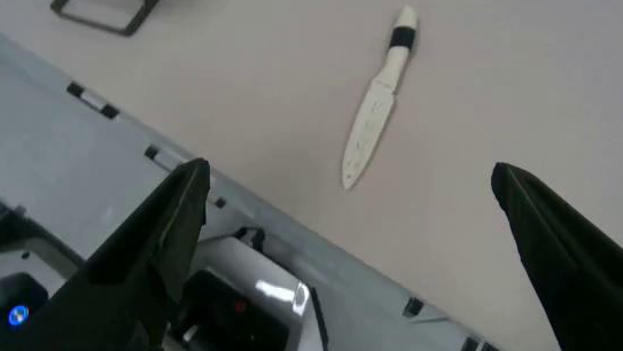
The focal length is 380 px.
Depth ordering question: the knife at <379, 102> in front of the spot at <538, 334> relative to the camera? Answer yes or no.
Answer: no
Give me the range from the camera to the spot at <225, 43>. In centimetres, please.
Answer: Looks like 38.5 centimetres.
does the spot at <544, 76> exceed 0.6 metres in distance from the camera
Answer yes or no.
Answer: no
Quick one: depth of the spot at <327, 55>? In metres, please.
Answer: That's 0.364 metres.
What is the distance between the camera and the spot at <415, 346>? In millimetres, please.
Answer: Maybe 290 millimetres.
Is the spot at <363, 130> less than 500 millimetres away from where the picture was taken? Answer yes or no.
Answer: yes
